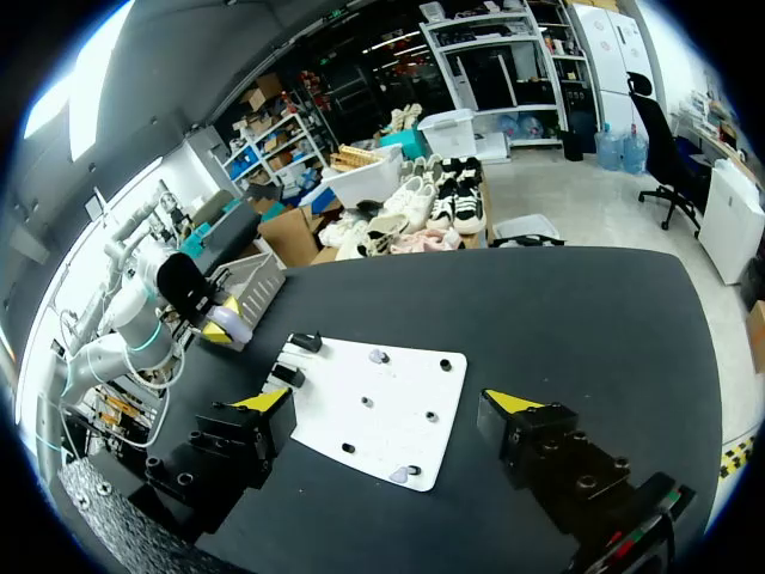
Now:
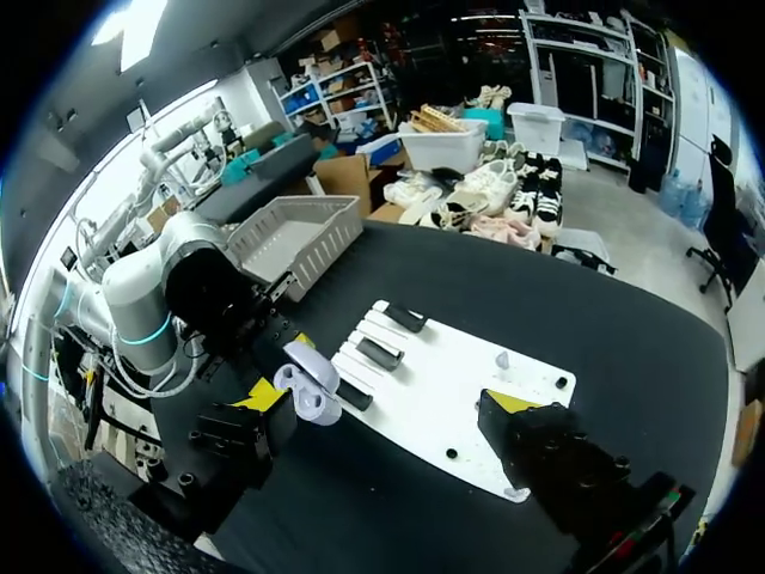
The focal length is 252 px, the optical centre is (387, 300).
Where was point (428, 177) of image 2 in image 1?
[354, 213]
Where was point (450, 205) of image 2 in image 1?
[370, 234]
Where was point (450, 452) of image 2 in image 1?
[344, 446]
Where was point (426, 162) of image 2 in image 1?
[352, 199]
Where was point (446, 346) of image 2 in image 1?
[339, 357]
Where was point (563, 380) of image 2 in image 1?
[445, 362]
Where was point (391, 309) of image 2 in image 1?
[294, 337]
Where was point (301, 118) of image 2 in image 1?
[247, 182]
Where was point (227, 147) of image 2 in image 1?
[177, 227]
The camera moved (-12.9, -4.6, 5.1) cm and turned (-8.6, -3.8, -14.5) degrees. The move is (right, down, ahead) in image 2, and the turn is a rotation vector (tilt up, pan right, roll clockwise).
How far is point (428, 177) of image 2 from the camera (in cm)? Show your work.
In image 1: (354, 213)
Lens distortion: too large to triangulate
Depth by eye ≈ 96.7 cm
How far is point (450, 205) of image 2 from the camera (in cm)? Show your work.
In image 1: (370, 234)
Lens distortion: too large to triangulate
Depth by eye ≈ 74.3 cm
